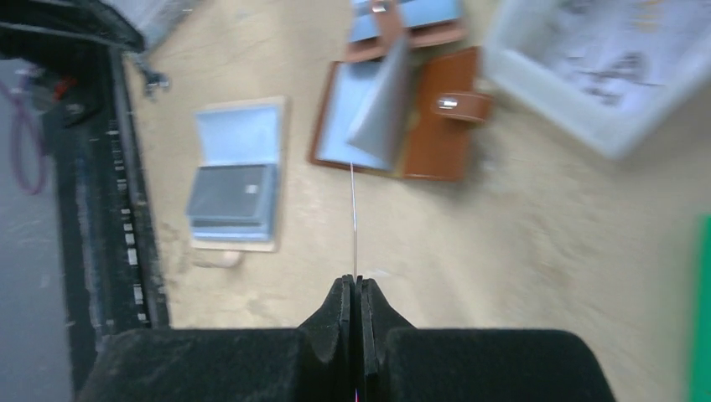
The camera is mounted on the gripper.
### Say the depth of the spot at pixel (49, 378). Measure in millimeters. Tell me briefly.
In this image, the depth of the spot at pixel (49, 378) is roughly 424mm.

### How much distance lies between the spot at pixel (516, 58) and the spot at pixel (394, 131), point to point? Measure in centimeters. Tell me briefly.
As the crow flies, the spot at pixel (516, 58) to the spot at pixel (394, 131) is 10.4cm.

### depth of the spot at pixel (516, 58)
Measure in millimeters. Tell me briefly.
Measured from the camera, the spot at pixel (516, 58) is 259mm away.

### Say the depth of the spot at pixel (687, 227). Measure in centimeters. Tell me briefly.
The spot at pixel (687, 227) lies at roughly 24.8cm from the camera.

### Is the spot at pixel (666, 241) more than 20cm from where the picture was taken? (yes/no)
Yes.

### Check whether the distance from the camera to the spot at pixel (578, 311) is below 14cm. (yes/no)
No.

